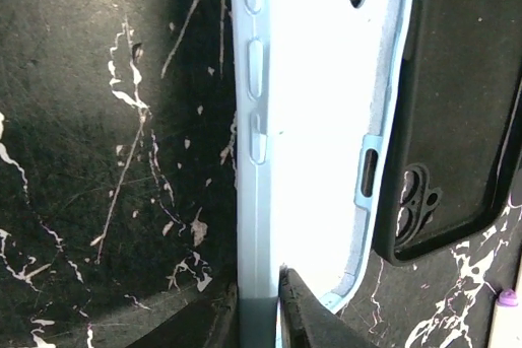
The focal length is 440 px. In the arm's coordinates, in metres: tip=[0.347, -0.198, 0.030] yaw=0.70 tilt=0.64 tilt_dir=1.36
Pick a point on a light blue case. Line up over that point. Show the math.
Light blue case: pixel (317, 46)
Spot straight below the gripper: (244, 257)
Gap right in the picture ~ 0.022 m
Gap up in the picture ~ 0.071 m
Picture right, in the arm's axes = (cos(yaw), sin(yaw)) = (cos(0.70), sin(0.70)) = (0.765, 0.644)
Picture up, in the arm's axes = (-sin(yaw), cos(yaw)) = (-0.644, 0.765)
Move = gap right * picture right + gap up * picture up = 0.022 * (0.765, 0.644) + 0.071 * (-0.644, 0.765) = (-0.029, 0.068) m
Goal = tip + move = (0.347, -0.198) + (-0.029, 0.068) = (0.318, -0.130) m
Length of the move = sqrt((-0.029)**2 + 0.068**2) = 0.074 m
Lined up before moving (within 0.02 m)? 0.074 >= 0.02, so no
